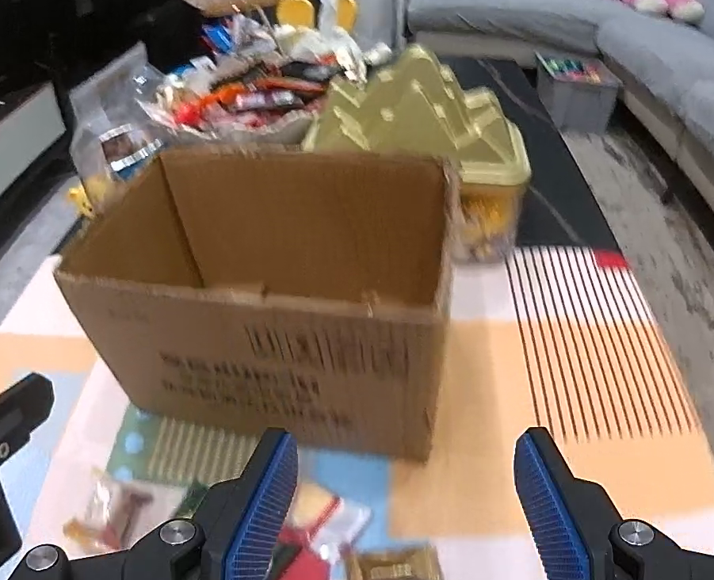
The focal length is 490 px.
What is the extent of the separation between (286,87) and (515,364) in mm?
385

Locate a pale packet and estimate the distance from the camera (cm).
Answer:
(112, 513), 27.2 cm

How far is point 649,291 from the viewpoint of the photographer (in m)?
0.958

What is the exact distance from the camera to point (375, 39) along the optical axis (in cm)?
235.2

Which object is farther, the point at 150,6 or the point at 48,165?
the point at 150,6

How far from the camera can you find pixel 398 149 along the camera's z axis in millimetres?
401

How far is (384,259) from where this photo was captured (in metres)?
0.380

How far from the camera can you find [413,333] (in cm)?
21.6

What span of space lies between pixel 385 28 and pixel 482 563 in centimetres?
257.0

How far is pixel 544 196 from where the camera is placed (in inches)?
21.57

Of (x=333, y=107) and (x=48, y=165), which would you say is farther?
(x=48, y=165)

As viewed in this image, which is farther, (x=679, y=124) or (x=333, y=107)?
(x=679, y=124)

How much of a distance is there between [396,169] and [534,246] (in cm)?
22.2

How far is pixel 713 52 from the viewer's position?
121.9 centimetres

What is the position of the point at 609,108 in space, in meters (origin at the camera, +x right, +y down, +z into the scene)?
(0.872, -0.654, 1.475)

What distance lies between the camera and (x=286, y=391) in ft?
0.904

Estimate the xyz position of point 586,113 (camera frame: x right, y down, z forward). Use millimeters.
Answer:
(796, -633, 1510)

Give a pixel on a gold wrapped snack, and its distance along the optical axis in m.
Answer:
(394, 566), 0.254 m

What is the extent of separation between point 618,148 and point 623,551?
5.693 ft
